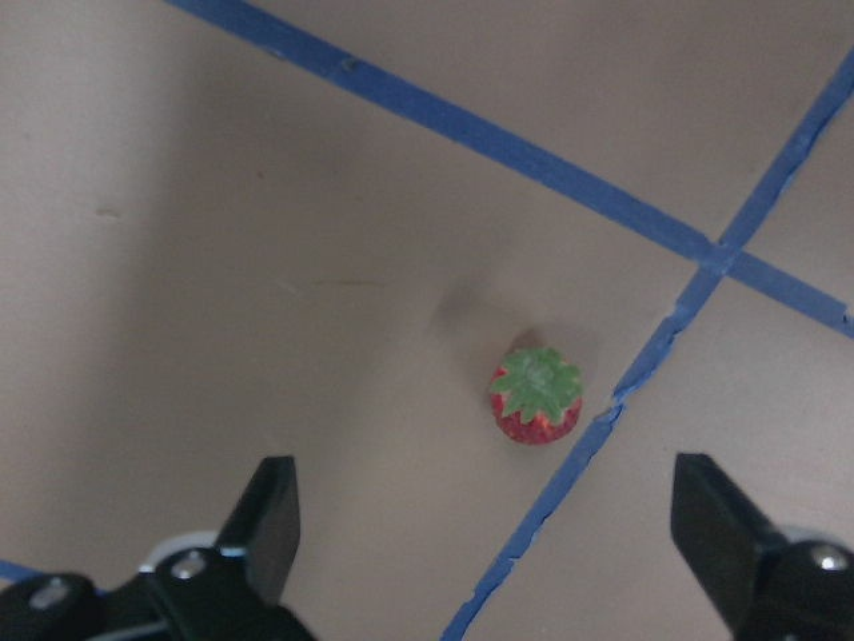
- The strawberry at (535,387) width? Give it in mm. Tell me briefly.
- For the strawberry at (535,387), the width is 29 millimeters.
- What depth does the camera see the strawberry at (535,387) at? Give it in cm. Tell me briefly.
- From where the picture was taken, the strawberry at (535,387) is about 20.0 centimeters away.
